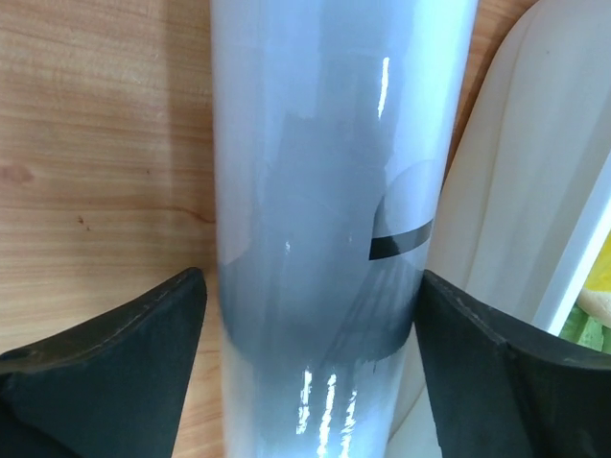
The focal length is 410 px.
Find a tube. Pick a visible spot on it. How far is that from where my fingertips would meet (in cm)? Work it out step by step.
Where the fingertips would meet: at (291, 278), depth ≈ 14.9 cm
Tube: at (338, 71), depth ≈ 8.3 cm
Ahead = object depth - fingertip depth = 8.3 - 14.9 = -6.6 cm
Right of the fingertips ≈ 1.2 cm
Down from the fingertips ≈ -5.0 cm
Straight-line distance = √(ahead² + right² + down²) = √((-6.6)² + 1.2² + (-5.0)²) = 8.4 cm
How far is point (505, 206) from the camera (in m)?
0.16
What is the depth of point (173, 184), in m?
0.14
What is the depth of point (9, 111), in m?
0.10
